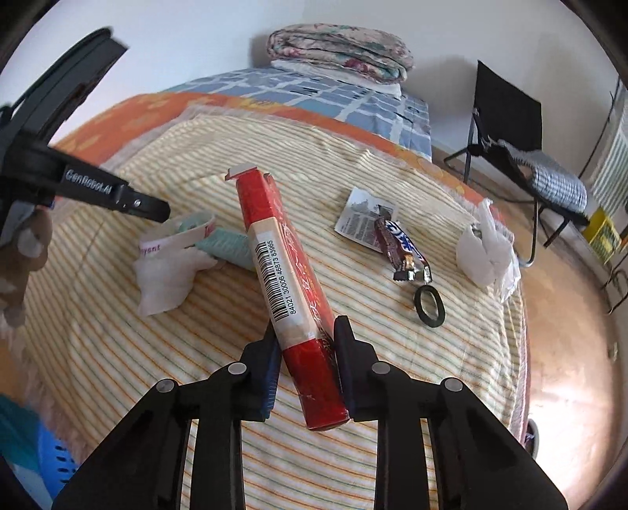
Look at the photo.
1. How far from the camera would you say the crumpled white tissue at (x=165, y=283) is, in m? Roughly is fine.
~0.15 m
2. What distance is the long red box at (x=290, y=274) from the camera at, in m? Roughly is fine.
~0.11 m
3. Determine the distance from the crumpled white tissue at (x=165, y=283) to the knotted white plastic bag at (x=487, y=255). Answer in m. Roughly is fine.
~0.30 m
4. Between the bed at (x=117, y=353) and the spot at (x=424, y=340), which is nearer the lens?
the bed at (x=117, y=353)
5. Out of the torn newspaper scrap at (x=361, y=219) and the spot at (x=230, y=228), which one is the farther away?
the torn newspaper scrap at (x=361, y=219)
